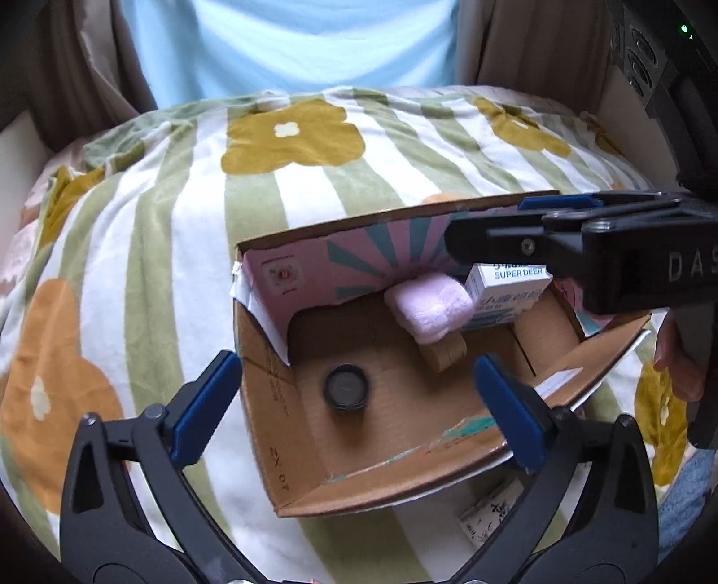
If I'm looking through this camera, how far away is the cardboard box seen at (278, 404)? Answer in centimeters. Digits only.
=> 15
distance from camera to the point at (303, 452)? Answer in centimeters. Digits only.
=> 15
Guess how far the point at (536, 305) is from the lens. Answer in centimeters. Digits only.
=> 26
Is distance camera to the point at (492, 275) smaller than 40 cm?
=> yes
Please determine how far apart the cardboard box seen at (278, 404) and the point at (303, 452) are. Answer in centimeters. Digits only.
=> 4
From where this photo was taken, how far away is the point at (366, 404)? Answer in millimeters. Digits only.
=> 209
